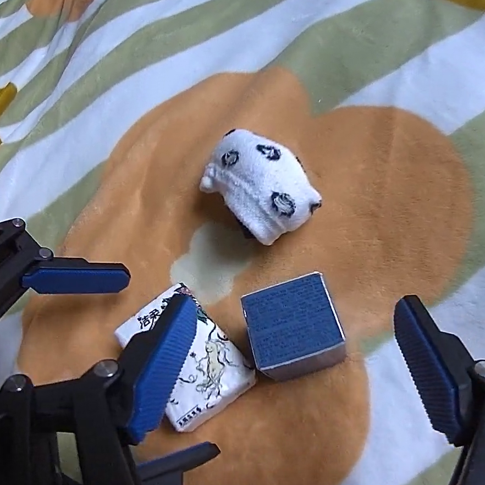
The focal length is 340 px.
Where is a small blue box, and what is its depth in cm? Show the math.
Pixel: (292, 327)
Edge pixels: (249, 343), (337, 314)
Apparent span = sqrt((337 - 249)^2 + (343 - 314)^2) = 93 px
Real span: about 3.6 cm
Depth = focal length * real span / apparent span = 340 * 3.6 / 93 = 13.2 cm
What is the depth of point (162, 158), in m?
0.20
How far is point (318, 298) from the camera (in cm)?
13.0
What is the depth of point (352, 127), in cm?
19.3
